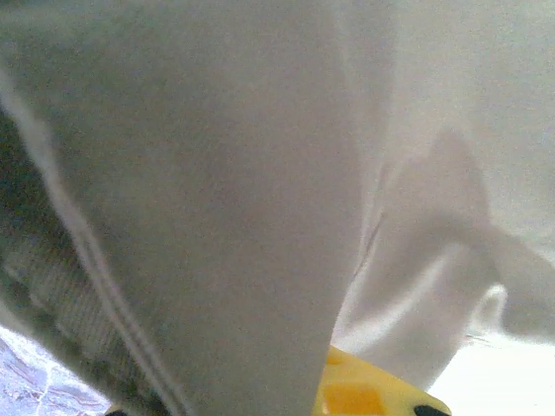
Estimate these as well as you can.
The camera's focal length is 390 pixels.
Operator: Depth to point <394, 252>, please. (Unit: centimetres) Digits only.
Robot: 19
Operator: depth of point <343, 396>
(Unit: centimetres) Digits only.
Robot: 7
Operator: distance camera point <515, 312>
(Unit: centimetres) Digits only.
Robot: 20
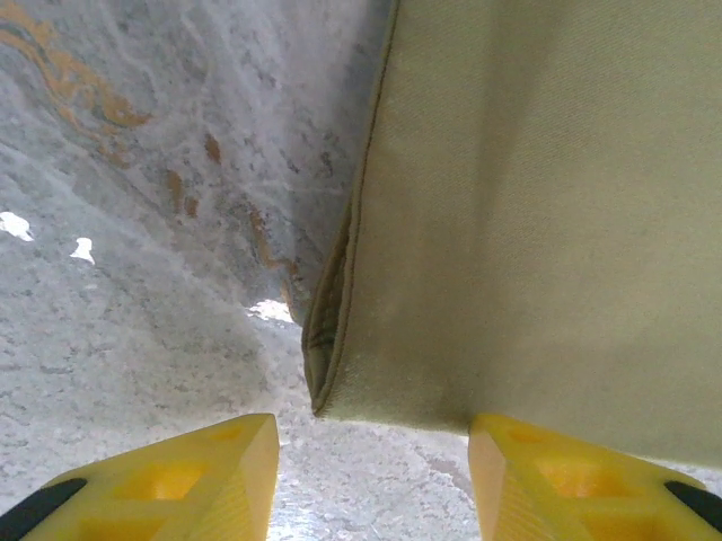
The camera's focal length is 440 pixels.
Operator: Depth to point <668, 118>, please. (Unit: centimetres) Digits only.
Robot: 9
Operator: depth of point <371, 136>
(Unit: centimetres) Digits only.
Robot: 8
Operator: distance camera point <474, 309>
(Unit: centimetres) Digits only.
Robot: 10
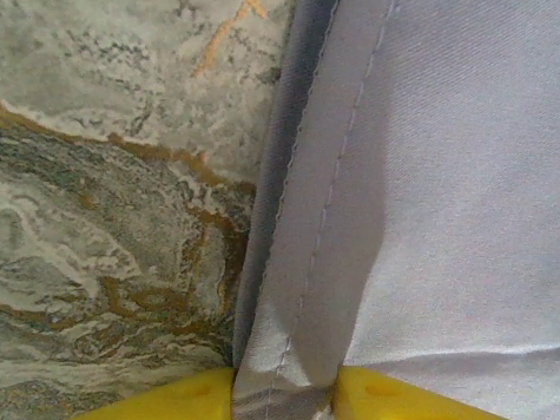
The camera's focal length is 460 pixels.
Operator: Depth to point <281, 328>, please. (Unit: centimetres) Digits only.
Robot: 9
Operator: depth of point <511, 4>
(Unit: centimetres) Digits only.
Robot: 7
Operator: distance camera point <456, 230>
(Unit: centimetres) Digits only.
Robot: 9
